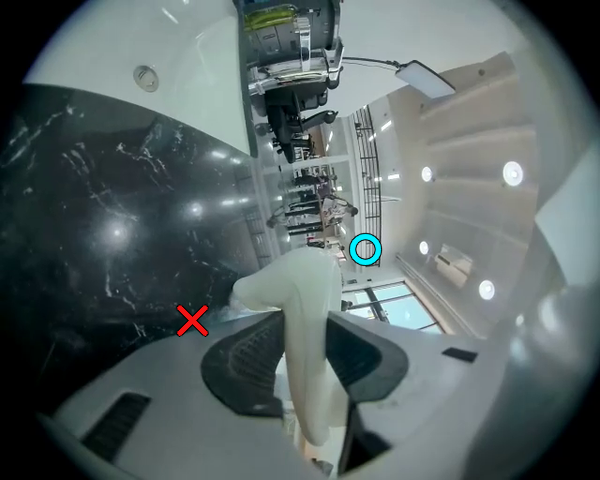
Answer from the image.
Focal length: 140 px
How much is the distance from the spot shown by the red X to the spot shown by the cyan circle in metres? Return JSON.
{"answer_m": 7.13}
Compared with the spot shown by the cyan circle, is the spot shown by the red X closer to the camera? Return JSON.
{"answer": true}
